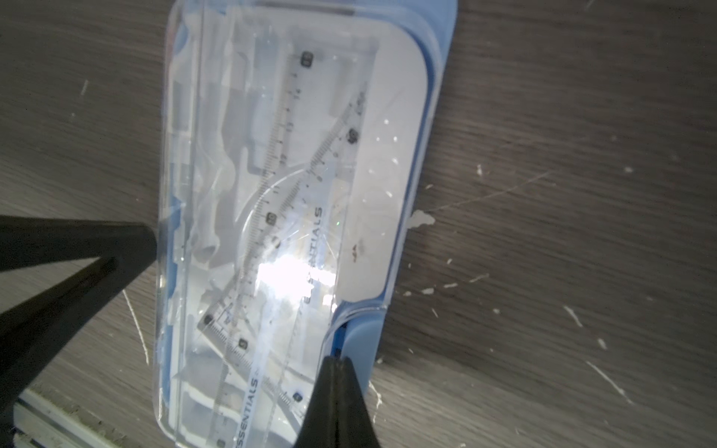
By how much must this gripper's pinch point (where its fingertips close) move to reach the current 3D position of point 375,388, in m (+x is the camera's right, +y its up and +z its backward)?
(0.013, -0.020, -0.021)

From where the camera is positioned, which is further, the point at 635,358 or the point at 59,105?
the point at 59,105

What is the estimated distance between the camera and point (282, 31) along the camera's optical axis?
86mm

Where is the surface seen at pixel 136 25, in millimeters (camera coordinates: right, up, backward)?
(-98, 88, -118)

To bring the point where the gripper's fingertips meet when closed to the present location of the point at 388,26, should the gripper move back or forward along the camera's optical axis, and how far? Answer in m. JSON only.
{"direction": "back", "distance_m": 0.020}

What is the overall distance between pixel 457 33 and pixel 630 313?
108 millimetres

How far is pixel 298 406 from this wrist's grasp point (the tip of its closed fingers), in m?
0.030

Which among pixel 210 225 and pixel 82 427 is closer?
pixel 210 225

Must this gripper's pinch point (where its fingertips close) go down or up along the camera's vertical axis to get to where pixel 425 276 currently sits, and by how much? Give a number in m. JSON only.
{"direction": "up", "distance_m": 0.031}

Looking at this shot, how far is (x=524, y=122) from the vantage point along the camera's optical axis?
86mm

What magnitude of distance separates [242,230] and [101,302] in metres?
0.065

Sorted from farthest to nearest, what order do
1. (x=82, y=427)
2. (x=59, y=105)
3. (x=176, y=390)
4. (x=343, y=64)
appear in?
(x=82, y=427) → (x=59, y=105) → (x=176, y=390) → (x=343, y=64)

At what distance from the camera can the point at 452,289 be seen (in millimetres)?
101

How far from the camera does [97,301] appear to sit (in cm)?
10.1

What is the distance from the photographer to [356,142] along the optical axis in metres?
0.085

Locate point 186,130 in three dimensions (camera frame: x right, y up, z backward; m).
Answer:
(-0.063, 0.035, -0.099)

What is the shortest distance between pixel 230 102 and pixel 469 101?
0.087 m

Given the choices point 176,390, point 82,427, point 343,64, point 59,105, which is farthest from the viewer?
point 82,427

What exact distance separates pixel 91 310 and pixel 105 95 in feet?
0.331

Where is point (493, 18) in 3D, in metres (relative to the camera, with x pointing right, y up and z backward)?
(0.049, 0.065, -0.084)

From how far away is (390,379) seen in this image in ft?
0.374

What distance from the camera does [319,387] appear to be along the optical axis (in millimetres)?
78

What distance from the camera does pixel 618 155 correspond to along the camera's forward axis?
81 mm

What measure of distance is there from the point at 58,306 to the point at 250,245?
6.9 centimetres

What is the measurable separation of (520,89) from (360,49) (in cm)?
5.5

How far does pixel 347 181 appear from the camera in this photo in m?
0.087

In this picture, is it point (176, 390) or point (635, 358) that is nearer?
point (635, 358)
